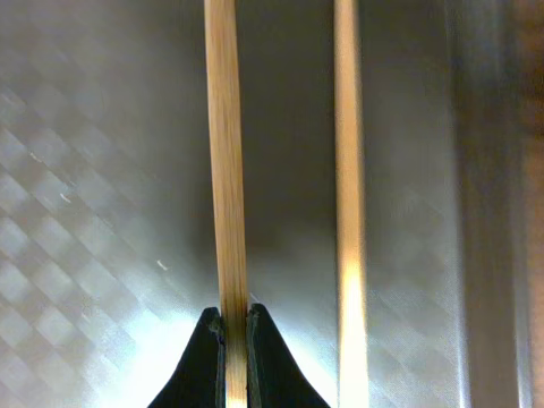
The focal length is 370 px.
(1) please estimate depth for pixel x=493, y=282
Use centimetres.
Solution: 13.9
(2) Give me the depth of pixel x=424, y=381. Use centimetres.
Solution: 13.9
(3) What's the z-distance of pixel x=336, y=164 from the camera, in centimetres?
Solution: 14.0
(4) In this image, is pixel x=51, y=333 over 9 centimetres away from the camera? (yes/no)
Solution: yes
